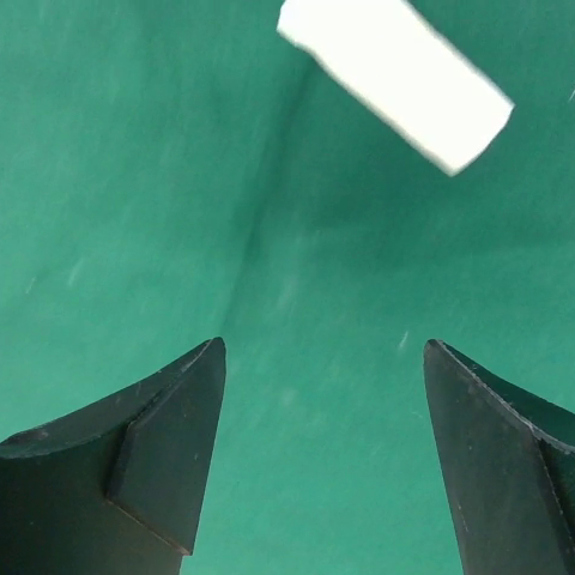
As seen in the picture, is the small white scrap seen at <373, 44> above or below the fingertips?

above

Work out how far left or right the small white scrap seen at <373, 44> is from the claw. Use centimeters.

1.4 to the right

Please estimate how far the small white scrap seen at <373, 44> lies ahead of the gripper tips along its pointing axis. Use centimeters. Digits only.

6.0

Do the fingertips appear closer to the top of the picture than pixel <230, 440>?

yes

